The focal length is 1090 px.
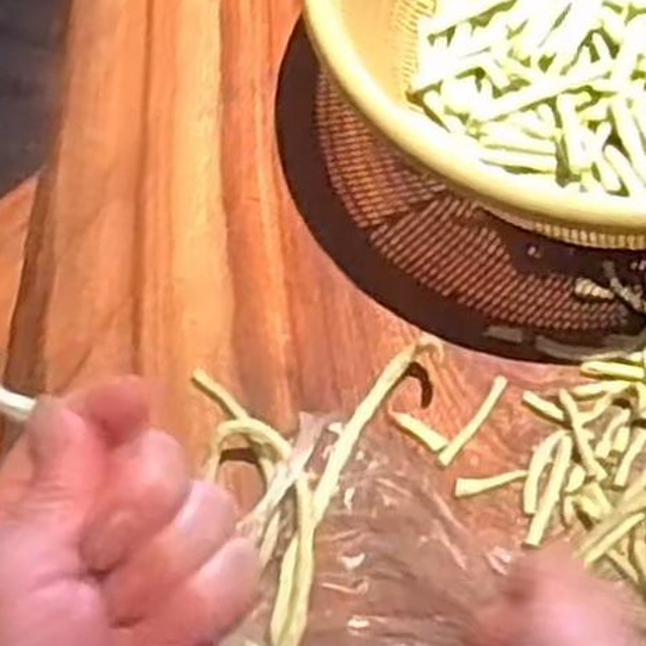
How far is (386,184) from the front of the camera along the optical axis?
0.610 metres

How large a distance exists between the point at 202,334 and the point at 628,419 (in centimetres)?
22.6

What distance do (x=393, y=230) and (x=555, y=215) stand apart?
0.361 feet

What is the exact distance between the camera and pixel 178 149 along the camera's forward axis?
642 mm

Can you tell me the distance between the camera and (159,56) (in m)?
0.671

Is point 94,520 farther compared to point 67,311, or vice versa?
point 67,311

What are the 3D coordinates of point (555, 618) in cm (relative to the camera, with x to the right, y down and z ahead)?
(8.4, 10.6, 39.0)

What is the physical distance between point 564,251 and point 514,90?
0.093m

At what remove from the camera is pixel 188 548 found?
29.6 cm

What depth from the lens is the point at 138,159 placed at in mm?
641

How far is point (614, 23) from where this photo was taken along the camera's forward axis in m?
0.560

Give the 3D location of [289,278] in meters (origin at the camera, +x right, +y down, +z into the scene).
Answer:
(-0.017, -0.025, 0.599)

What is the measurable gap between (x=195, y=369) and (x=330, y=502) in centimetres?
10.3

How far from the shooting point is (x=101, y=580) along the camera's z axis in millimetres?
294

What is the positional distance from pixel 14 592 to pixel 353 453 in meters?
0.290

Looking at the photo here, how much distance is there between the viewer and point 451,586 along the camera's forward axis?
1.663ft

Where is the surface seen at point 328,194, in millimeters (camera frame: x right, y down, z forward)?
(4, -73, 619)

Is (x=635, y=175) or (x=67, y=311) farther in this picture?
(x=67, y=311)

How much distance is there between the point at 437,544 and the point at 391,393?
82 millimetres

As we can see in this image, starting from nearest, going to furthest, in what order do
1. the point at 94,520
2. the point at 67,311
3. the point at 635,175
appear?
the point at 94,520, the point at 635,175, the point at 67,311

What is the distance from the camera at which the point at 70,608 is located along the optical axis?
27.2 cm

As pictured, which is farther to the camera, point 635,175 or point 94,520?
point 635,175

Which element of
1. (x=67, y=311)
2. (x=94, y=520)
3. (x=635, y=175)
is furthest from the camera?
(x=67, y=311)
